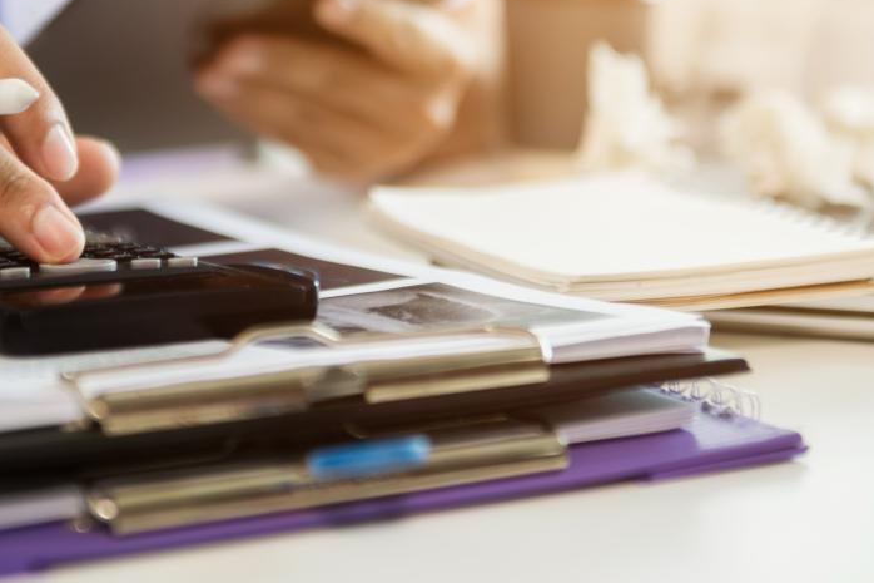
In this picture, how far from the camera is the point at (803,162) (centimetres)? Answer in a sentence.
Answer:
From the viewpoint of this photo, the point at (803,162) is 83.4 centimetres away.
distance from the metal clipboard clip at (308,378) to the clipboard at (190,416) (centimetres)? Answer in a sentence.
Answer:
Going straight from the metal clipboard clip at (308,378) to the clipboard at (190,416) covers 3.0 centimetres.
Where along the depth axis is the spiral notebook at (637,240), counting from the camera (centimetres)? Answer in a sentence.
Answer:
The distance between the lens and the spiral notebook at (637,240) is 71.9 centimetres.
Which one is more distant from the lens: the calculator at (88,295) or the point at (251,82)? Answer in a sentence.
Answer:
Between the calculator at (88,295) and the point at (251,82), the more distant from the lens is the point at (251,82).
